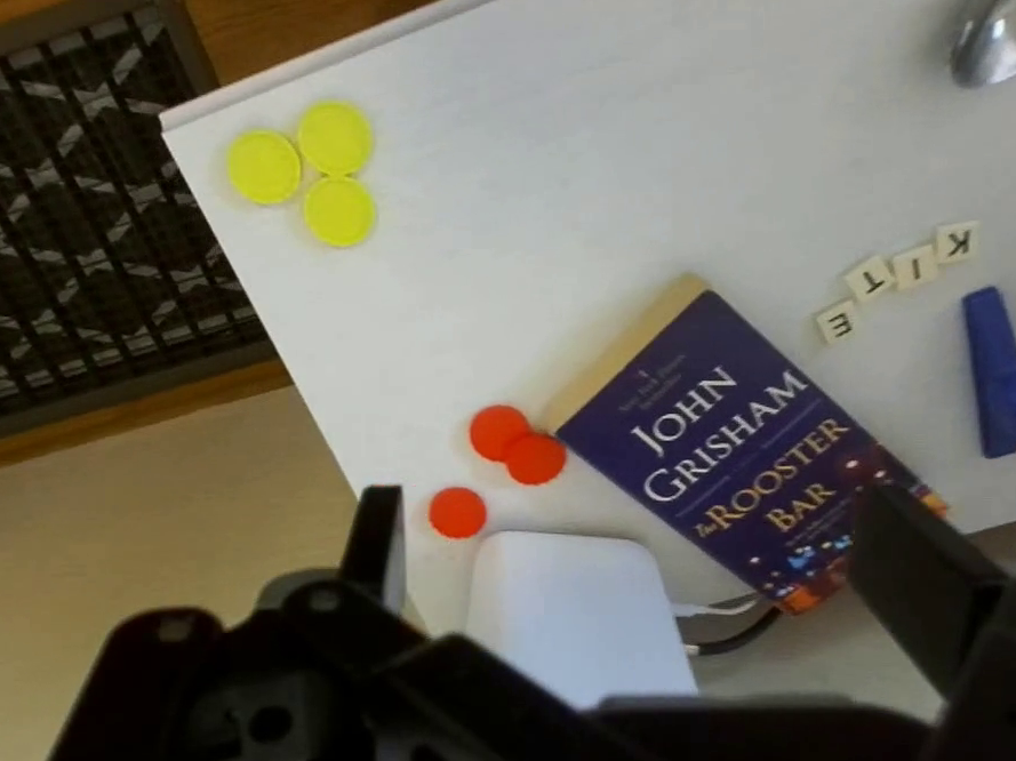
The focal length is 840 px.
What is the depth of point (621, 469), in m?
0.423
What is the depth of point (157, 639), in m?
0.103
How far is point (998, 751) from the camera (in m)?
0.079
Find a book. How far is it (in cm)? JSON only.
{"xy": [711, 440], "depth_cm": 41.5}
